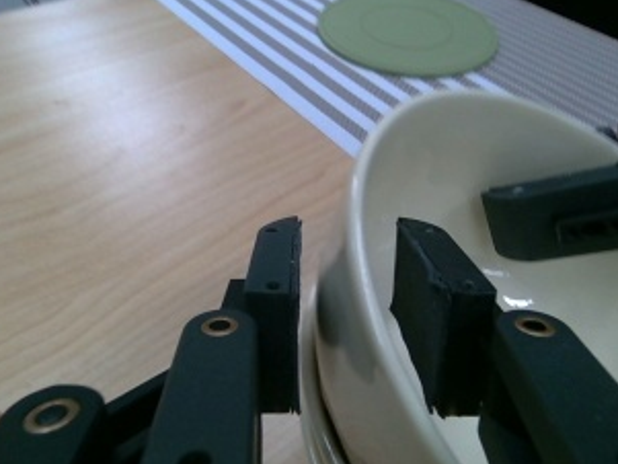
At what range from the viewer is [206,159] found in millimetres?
284

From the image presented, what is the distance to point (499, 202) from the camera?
0.11 m

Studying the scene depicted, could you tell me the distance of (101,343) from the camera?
20.2 cm

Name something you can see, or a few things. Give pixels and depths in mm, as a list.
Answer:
- bowl (530, 292): 152 mm

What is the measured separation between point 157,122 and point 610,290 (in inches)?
10.92

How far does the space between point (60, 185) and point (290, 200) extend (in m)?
0.14

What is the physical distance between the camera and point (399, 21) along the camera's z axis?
0.41m

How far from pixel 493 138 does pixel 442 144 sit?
15mm

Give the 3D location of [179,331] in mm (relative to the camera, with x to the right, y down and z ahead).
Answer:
(-60, 46, 208)

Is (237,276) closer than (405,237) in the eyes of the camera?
No

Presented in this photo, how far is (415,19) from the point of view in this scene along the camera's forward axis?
1.339 ft

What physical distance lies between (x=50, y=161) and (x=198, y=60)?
14.5cm

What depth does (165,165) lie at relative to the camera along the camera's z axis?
0.28 m

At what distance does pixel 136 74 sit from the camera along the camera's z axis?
343mm

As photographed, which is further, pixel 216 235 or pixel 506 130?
pixel 216 235

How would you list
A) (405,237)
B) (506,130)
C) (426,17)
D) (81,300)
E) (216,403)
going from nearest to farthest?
(216,403), (405,237), (506,130), (81,300), (426,17)

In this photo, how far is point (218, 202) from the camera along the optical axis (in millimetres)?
260

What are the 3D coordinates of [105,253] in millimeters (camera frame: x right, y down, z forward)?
(-107, 11, 235)
